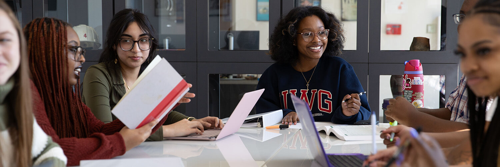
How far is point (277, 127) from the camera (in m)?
1.63
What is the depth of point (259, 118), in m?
1.74
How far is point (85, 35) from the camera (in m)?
3.00
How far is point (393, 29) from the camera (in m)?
2.77
